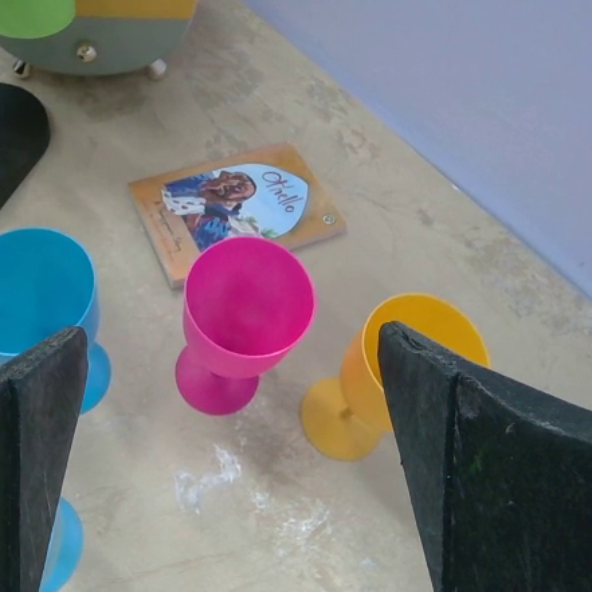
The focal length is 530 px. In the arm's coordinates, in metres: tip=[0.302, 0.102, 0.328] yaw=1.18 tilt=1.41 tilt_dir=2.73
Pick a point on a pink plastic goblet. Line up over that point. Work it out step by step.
Pink plastic goblet: pixel (247, 289)
Spot straight below the gripper: (172, 489)
Gap right in the image ≈ 0.042 m
Gap up in the image ≈ 0.122 m
Image right, in the arm's axes = (cos(yaw), sin(yaw)) = (cos(1.18), sin(1.18)) = (0.381, 0.925)
Image up, in the arm's axes = (-sin(yaw), cos(yaw)) = (-0.925, 0.381)
Move = gap right × image right + gap up × image up = 0.042 × (0.381, 0.925) + 0.122 × (-0.925, 0.381) = (-0.097, 0.085) m
Target = tip + move = (0.302, 0.102) + (-0.097, 0.085) = (0.205, 0.187) m
Length of the move = √((-0.097)² + 0.085²) = 0.129 m
Lined up already (within 0.02 m)? 0.129 ≥ 0.02, so no
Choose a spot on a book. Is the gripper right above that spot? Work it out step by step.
Book: pixel (263, 192)
Spot straight below the gripper: (172, 489)
Gap right in the image ≈ 0.080 m
Gap up in the image ≈ 0.299 m
Image right, in the arm's axes = (cos(yaw), sin(yaw)) = (cos(1.18), sin(1.18)) = (0.381, 0.925)
Image up, in the arm's axes = (-sin(yaw), cos(yaw)) = (-0.925, 0.381)
Move = gap right × image right + gap up × image up = 0.080 × (0.381, 0.925) + 0.299 × (-0.925, 0.381) = (-0.246, 0.188) m
Target = tip + move = (0.302, 0.102) + (-0.246, 0.188) = (0.056, 0.290) m
Length of the move = √((-0.246)² + 0.188²) = 0.310 m
Lined up (within 0.02 m)? 0.310 ≥ 0.02, so no
